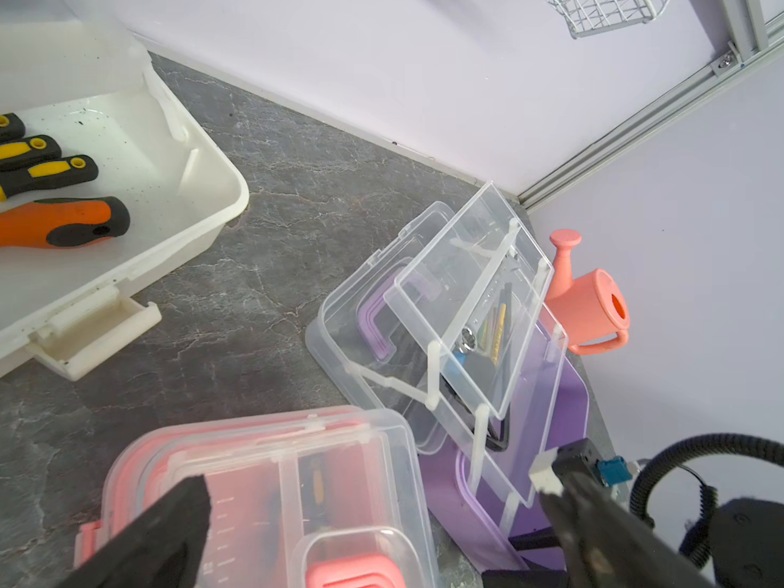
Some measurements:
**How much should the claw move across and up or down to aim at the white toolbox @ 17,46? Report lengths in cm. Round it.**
21 to the left and 11 up

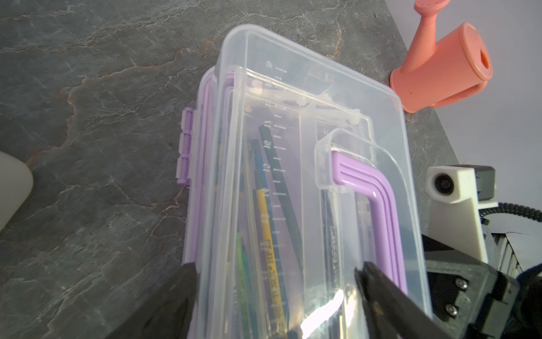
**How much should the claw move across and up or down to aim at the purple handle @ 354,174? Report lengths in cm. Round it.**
5 to the right and 3 up

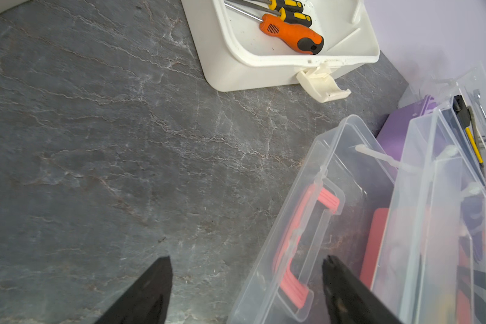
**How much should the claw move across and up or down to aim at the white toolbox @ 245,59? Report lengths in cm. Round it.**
0 to the right and 8 up

